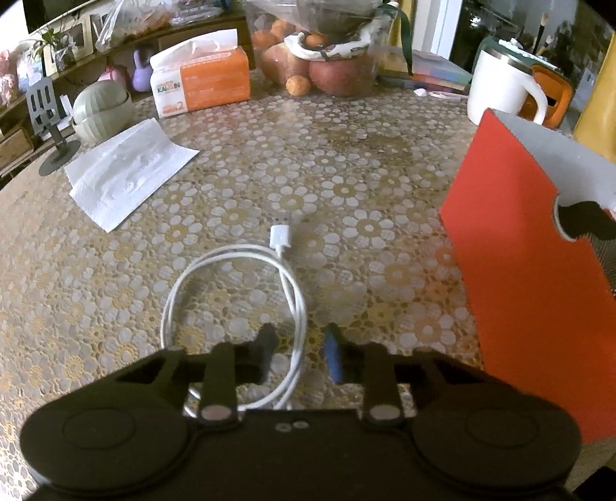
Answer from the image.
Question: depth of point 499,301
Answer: 147 mm

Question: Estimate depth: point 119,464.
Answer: 36 mm

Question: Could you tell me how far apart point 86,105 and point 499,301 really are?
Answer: 467 mm

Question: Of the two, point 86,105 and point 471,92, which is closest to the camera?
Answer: point 86,105

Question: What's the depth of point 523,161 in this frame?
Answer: 119 mm

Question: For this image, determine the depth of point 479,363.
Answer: 158 mm

